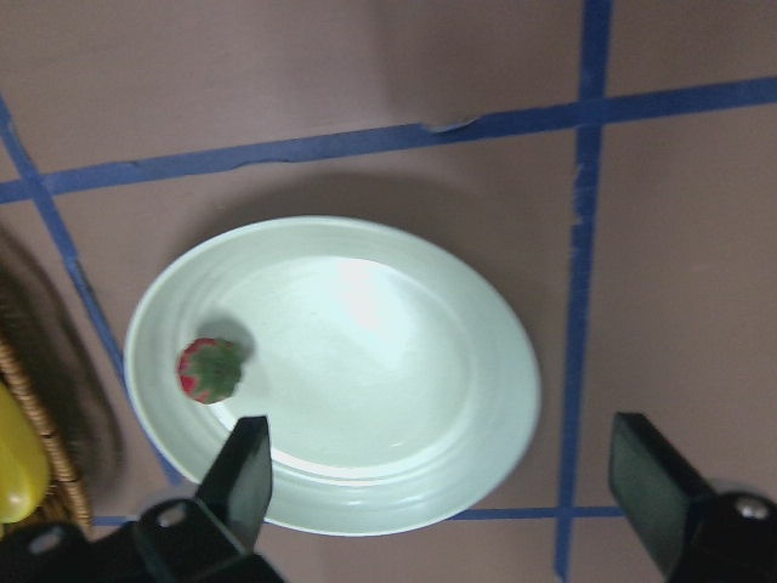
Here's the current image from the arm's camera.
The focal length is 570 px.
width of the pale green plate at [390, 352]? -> Roughly 0.193 m
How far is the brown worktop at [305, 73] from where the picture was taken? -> Roughly 0.215 m
